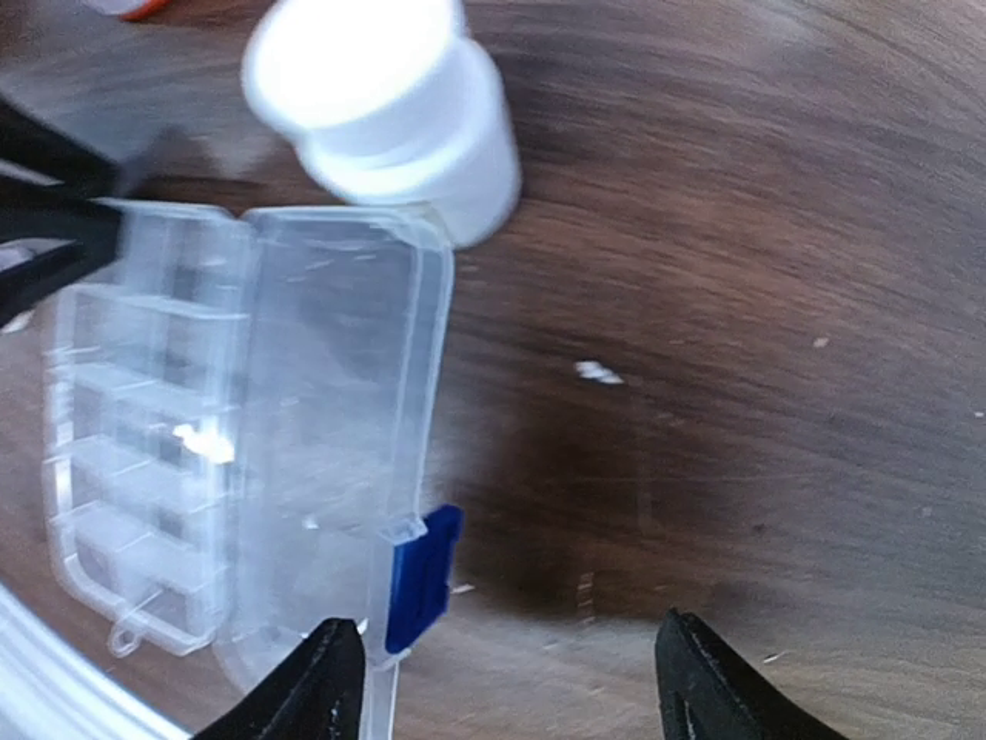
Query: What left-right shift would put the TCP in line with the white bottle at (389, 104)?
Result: In the left-right direction, the white bottle at (389, 104) is displaced from the claw by 1.6 cm left.
